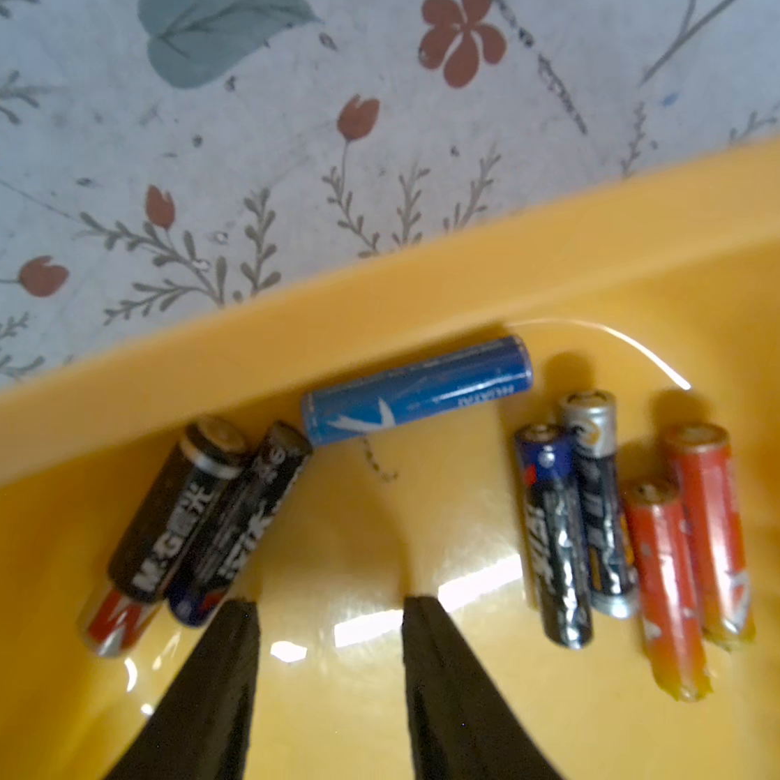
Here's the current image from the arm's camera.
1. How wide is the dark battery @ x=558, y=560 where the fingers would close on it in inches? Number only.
0.4
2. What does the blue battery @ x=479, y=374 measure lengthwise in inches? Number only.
1.6
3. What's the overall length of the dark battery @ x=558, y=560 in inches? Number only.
1.7
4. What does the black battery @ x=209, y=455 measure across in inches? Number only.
0.4
